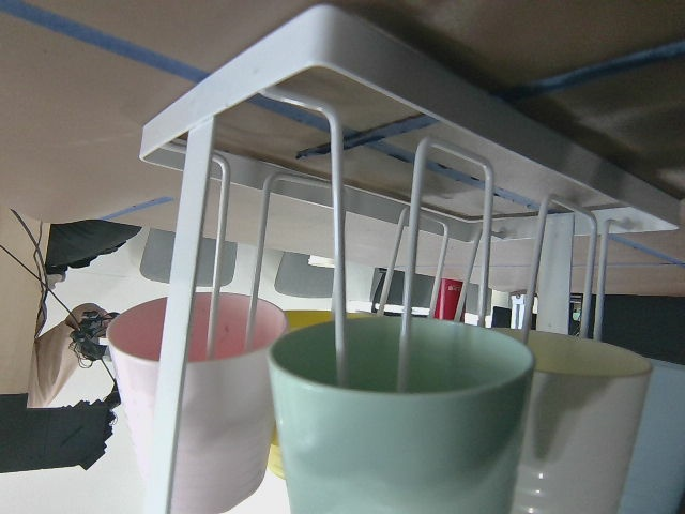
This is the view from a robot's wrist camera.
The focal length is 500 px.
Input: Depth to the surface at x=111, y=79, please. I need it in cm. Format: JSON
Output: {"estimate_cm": 16.7}
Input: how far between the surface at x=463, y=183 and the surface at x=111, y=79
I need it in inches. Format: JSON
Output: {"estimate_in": 6.6}
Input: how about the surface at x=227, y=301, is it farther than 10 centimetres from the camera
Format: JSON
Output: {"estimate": true}
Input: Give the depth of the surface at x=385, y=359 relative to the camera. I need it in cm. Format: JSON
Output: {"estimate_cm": 18.2}
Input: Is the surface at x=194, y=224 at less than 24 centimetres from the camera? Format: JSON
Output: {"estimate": true}
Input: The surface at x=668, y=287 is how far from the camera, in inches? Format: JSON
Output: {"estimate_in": 26.6}
